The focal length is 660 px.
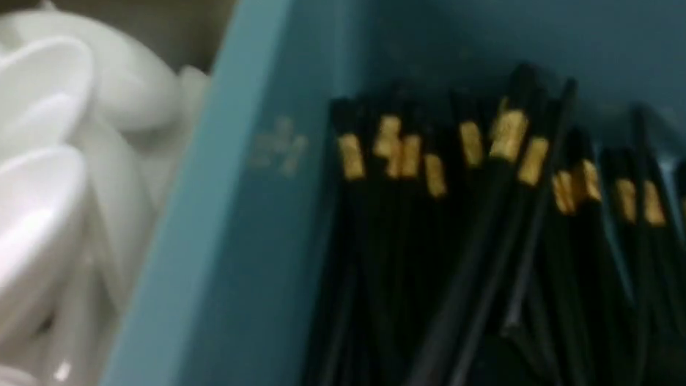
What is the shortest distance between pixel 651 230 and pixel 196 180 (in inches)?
7.27

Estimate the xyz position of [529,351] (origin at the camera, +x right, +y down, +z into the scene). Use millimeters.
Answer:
(64, 54, 228)

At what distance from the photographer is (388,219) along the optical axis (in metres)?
0.251

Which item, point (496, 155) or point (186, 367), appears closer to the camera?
point (186, 367)

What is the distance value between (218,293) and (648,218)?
18.4 centimetres

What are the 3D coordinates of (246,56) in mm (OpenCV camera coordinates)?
(-31, -44, 214)

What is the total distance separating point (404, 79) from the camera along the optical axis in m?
0.291

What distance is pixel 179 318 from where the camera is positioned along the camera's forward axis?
0.164 metres

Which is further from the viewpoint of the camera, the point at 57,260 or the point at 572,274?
the point at 572,274

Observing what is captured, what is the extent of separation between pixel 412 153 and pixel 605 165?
0.289ft

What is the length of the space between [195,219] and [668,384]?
12.2cm

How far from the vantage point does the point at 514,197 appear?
0.254 meters

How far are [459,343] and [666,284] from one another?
93 mm

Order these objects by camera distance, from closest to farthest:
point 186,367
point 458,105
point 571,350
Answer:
point 186,367, point 571,350, point 458,105

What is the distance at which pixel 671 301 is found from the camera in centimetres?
25.1

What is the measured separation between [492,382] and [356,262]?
0.157 m

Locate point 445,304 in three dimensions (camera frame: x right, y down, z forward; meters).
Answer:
(0.035, 0.038, 0.226)

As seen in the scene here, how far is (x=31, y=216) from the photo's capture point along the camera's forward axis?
182 millimetres

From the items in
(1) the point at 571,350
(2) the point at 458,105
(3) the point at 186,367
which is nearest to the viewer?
(3) the point at 186,367

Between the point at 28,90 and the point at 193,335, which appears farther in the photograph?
the point at 28,90

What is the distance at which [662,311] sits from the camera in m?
0.248

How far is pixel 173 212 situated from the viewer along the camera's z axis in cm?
18.1

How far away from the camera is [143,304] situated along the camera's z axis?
166 millimetres
